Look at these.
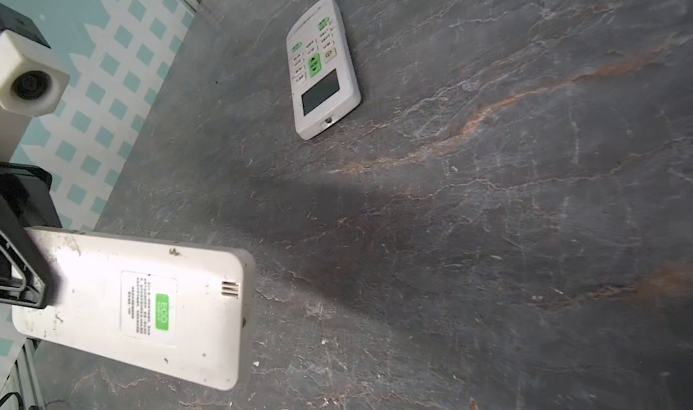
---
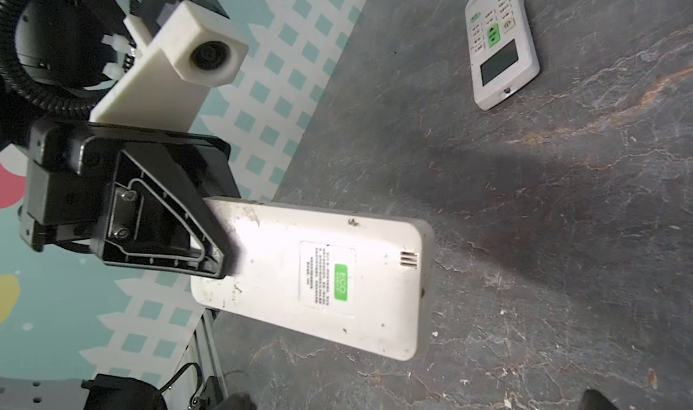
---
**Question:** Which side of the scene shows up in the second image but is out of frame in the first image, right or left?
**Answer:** left

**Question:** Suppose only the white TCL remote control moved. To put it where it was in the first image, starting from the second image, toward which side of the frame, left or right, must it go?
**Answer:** left

